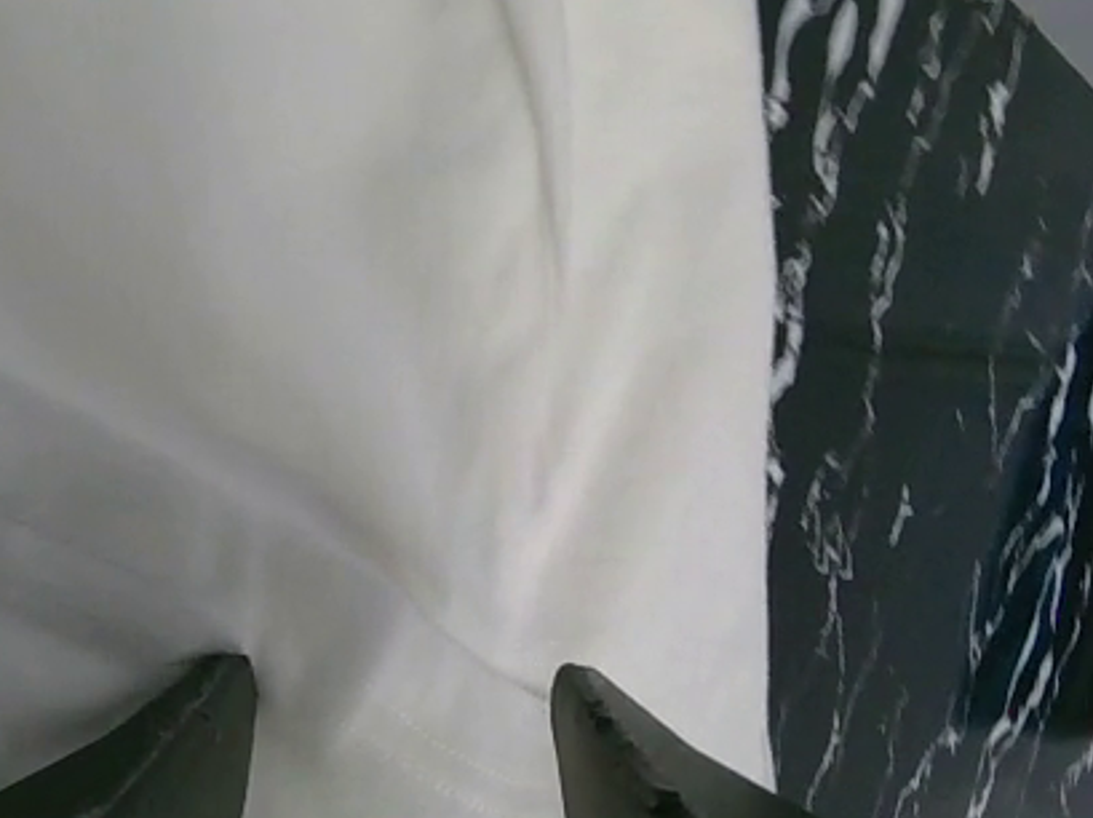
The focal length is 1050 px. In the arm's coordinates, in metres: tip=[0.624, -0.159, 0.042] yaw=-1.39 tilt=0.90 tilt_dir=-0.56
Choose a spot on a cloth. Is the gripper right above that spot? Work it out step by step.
Cloth: at (225, 298)
Where the gripper would land: (339, 655)
Error right in the picture ≈ -0.018 m
Error up in the picture ≈ 0.053 m
Picture right, in the arm's axes = (cos(yaw), sin(yaw)) = (cos(-1.39), sin(-1.39)) = (0.180, -0.984)
Picture up, in the arm's axes = (-sin(yaw), cos(yaw)) = (0.984, 0.180)
Move = error right · picture right + error up · picture up = -0.018 · (0.180, -0.984) + 0.053 · (0.984, 0.180) = (0.049, 0.027) m
Goal = tip + move = (0.624, -0.159) + (0.049, 0.027) = (0.673, -0.132) m
Distance to move = √(0.049² + 0.027²) = 0.056 m
Lined up (within 0.02 m)? 0.056 ≥ 0.02, so no
